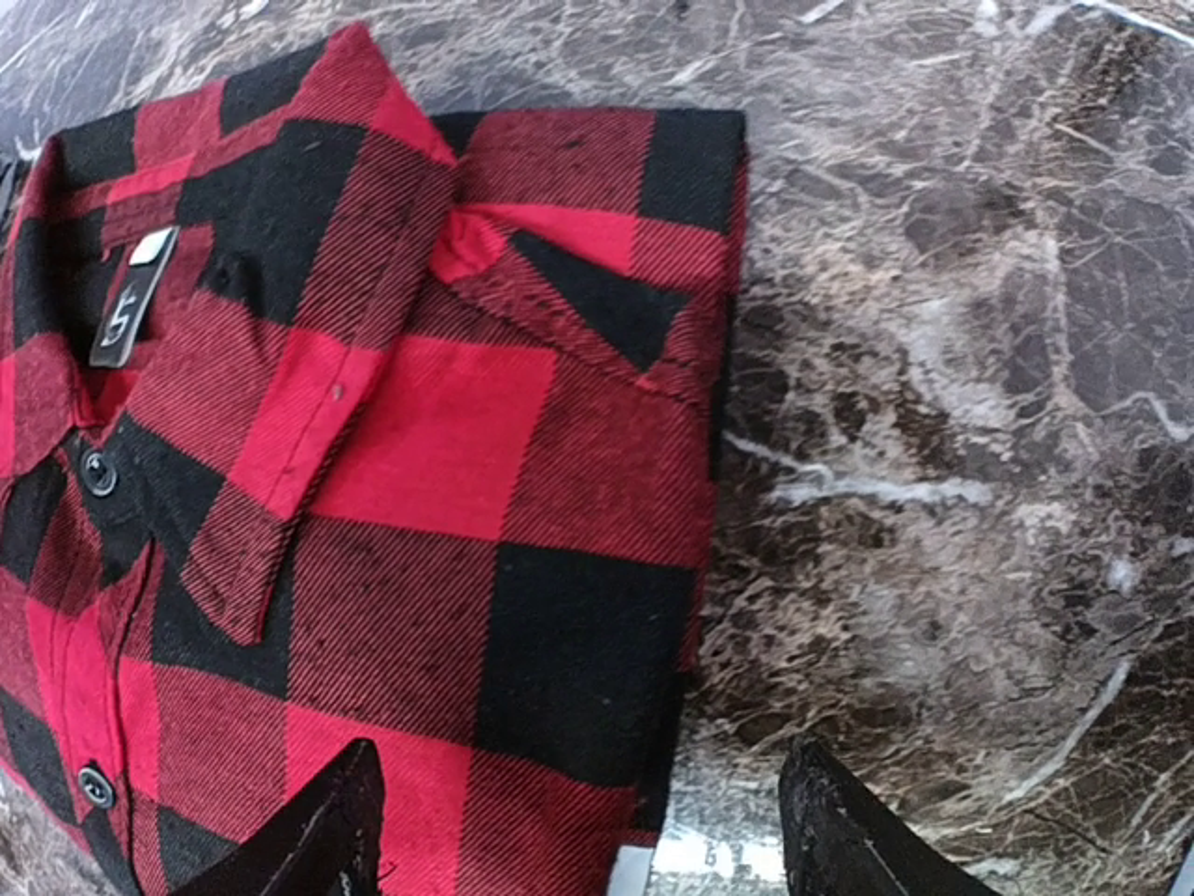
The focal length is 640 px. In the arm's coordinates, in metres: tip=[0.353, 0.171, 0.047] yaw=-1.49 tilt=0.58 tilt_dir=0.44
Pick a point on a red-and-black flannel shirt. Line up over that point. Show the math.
Red-and-black flannel shirt: pixel (396, 512)
Going straight down, the gripper lands at: (590, 761)
Error right in the image: about -0.035 m
Error up in the image: about 0.043 m
Image right, in the arm's axes = (cos(yaw), sin(yaw)) = (cos(-1.49), sin(-1.49)) = (0.081, -0.997)
Image up, in the arm's axes = (-sin(yaw), cos(yaw)) = (0.997, 0.081)
Move = error right * image right + error up * image up = -0.035 * (0.081, -0.997) + 0.043 * (0.997, 0.081) = (0.040, 0.038) m
New position = tip + move = (0.353, 0.171) + (0.040, 0.038) = (0.393, 0.209) m
Distance to move = sqrt(0.040^2 + 0.038^2) = 0.055 m
Lined up already (within 0.02 m)? 0.055 >= 0.02, so no
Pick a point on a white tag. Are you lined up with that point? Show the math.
White tag: pixel (152, 247)
Going straight down, the gripper lands at: (590, 761)
Error right in the image: about -0.111 m
Error up in the image: about 0.107 m
Image right, in the arm's axes = (cos(yaw), sin(yaw)) = (cos(-1.49), sin(-1.49)) = (0.081, -0.997)
Image up, in the arm's axes = (-sin(yaw), cos(yaw)) = (0.997, 0.081)
Move = error right * image right + error up * image up = -0.111 * (0.081, -0.997) + 0.107 * (0.997, 0.081) = (0.098, 0.119) m
New position = tip + move = (0.353, 0.171) + (0.098, 0.119) = (0.451, 0.290) m
Distance to move = sqrt(0.098^2 + 0.119^2) = 0.154 m
Lined up (within 0.02 m)? 0.154 >= 0.02, so no
